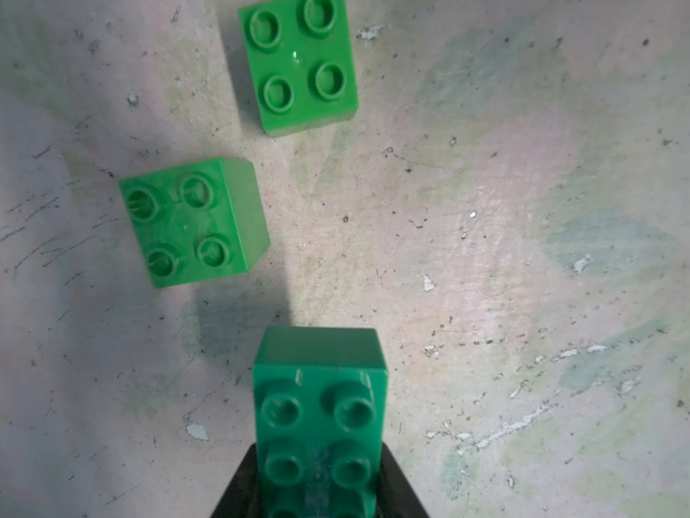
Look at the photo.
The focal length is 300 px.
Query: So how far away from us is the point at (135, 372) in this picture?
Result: Somewhere near 13.4 centimetres.
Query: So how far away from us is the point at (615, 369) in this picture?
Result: Somewhere near 14.6 centimetres.
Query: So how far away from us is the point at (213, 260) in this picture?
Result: Somewhere near 8.4 centimetres.
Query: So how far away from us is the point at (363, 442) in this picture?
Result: Somewhere near 7.4 centimetres.
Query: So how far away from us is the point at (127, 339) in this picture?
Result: Somewhere near 12.9 centimetres.
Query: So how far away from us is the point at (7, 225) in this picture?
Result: Somewhere near 11.3 centimetres.
